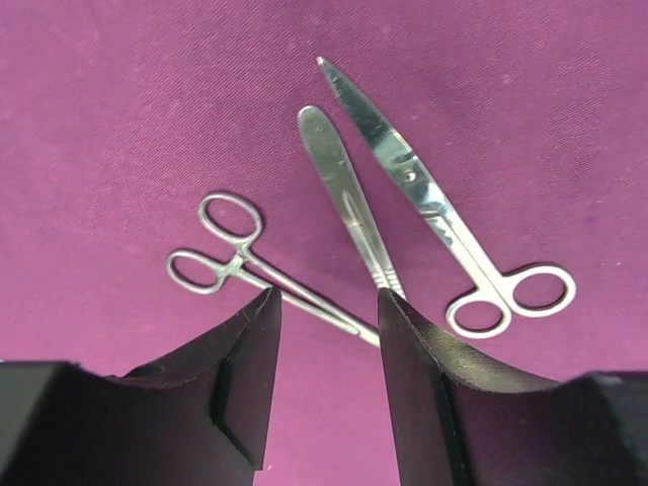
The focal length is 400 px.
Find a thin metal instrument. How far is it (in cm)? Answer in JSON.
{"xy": [322, 142], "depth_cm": 13.3}
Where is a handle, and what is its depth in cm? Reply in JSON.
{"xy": [511, 280], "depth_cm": 16.0}
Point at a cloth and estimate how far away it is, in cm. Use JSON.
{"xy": [143, 106], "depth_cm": 13.3}
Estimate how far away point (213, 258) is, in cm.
17.1
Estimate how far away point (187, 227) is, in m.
0.162
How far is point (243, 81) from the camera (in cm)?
12.4
